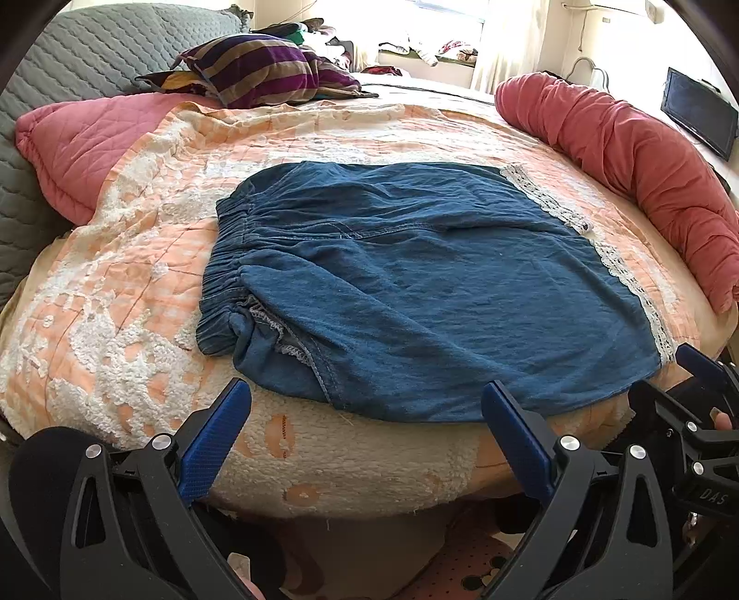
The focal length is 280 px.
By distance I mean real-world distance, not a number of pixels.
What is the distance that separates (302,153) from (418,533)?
0.746 meters

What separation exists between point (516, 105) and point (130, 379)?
112.7 centimetres

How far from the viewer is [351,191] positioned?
0.960 feet

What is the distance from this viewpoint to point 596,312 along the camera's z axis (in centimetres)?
21.8

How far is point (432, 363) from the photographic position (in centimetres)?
16.7

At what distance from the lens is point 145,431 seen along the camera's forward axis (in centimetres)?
13.3

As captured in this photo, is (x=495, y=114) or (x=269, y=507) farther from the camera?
(x=495, y=114)

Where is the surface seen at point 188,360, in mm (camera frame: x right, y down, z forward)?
(-125, 39, 169)

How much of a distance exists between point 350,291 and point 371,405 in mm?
75

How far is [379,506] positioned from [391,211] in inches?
10.68

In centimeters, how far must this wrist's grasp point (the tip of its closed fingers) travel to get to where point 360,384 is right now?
2.1

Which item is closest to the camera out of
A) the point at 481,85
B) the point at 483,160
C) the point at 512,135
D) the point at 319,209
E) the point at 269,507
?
the point at 269,507

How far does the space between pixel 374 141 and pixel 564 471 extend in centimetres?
55.1

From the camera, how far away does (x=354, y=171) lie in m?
0.361

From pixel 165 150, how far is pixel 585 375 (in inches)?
25.46

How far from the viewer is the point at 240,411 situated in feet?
0.329

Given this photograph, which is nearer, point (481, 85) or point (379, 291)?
point (379, 291)

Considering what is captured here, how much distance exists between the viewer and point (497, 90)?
2.392 feet

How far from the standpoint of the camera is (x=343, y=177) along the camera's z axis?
0.328 meters

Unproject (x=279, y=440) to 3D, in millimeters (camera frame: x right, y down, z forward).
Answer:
(-53, 82, 152)

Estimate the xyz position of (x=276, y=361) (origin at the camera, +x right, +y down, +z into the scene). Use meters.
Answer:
(-0.052, 0.033, 0.157)

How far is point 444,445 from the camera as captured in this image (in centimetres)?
16.2

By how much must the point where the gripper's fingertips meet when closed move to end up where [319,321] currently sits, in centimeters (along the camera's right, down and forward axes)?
(-2.7, -2.4, 3.6)

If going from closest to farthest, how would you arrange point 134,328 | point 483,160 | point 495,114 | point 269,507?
point 269,507 < point 134,328 < point 483,160 < point 495,114

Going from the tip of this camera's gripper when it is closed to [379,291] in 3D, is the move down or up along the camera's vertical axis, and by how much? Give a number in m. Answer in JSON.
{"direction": "up", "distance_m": 0.045}

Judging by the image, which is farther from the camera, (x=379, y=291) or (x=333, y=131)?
(x=333, y=131)

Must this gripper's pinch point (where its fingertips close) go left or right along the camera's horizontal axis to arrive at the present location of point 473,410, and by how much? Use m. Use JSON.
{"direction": "right", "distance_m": 0.065}
